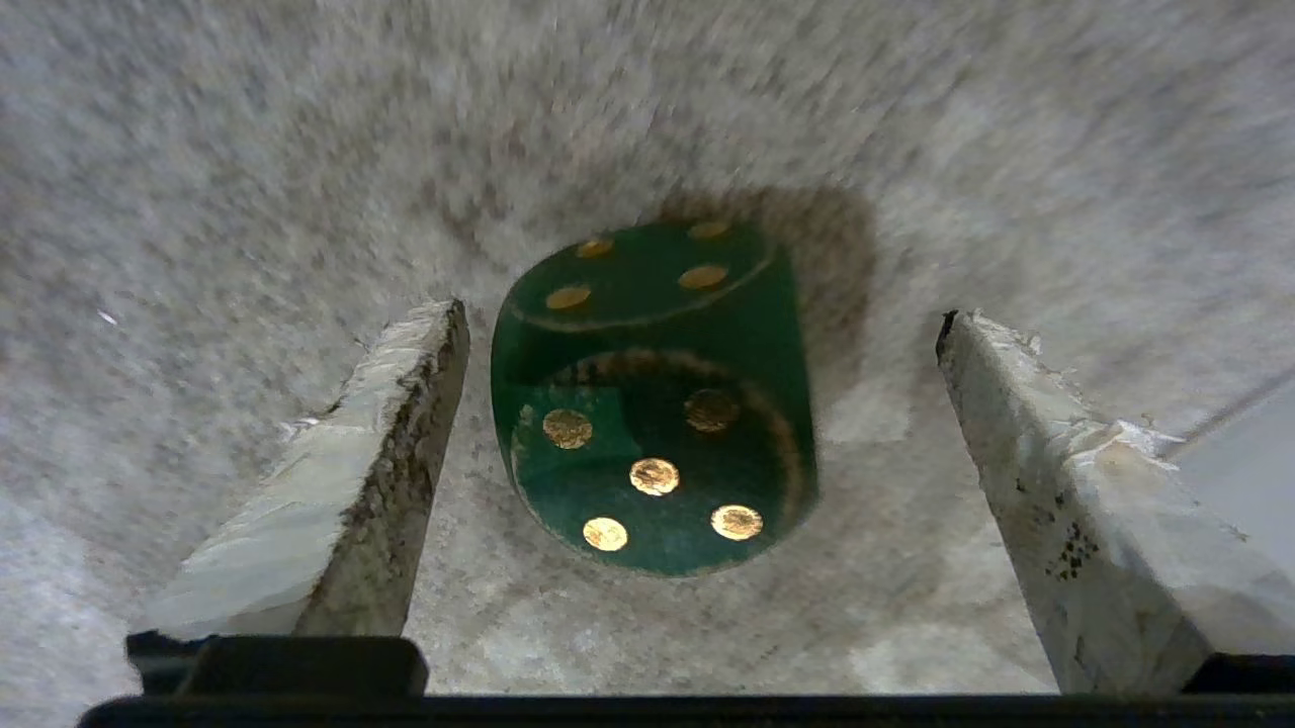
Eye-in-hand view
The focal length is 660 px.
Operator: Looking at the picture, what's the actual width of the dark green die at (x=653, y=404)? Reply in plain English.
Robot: About 2.0 inches across.
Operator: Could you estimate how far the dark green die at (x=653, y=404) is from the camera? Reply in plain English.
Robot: 3.8 inches from the camera.
